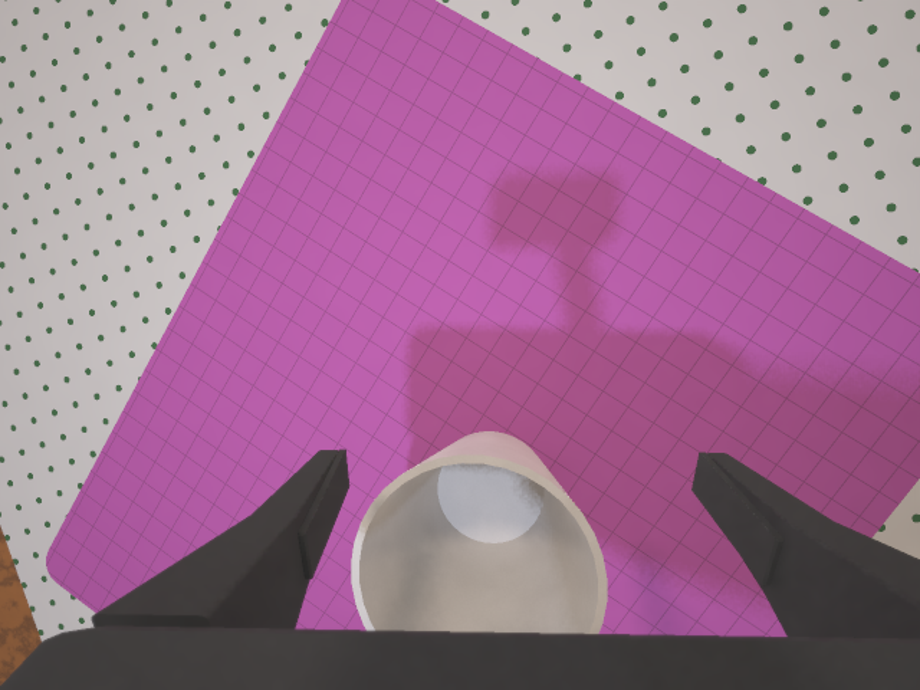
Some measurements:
Question: Across and up/down, how far is the cup from where the TCP is pointing?
A) 0.8 cm to the left, 10.7 cm up B) 0.8 cm to the left, 10.7 cm down
Answer: B)

Question: Across and up/down, how far is the spot at pixel <710, 571> from where the TCP is pointing?
A) 11.2 cm to the right, 11.3 cm down B) 11.2 cm to the left, 11.3 cm up C) 11.2 cm to the left, 11.3 cm down D) 11.2 cm to the right, 11.3 cm up
Answer: A)

Question: Across and up/down, how far is the spot at pixel <588, 74> from where the TCP is pointing?
A) 4.6 cm to the left, 12.8 cm down B) 4.6 cm to the right, 12.8 cm up C) 4.6 cm to the right, 12.8 cm down D) 4.6 cm to the left, 12.8 cm up
Answer: B)

Question: Across and up/down, how far is the spot at pixel <155, 176> from where the TCP is pointing?
A) 19.8 cm to the right, 8.0 cm up B) 19.8 cm to the left, 8.0 cm down C) 19.8 cm to the left, 8.0 cm up D) 19.8 cm to the right, 8.0 cm down
Answer: C)

Question: Estimate the distance from the camera to the cup.
A) 23.4 cm B) 49.1 cm C) 11.2 cm D) 103.0 cm
Answer: A)

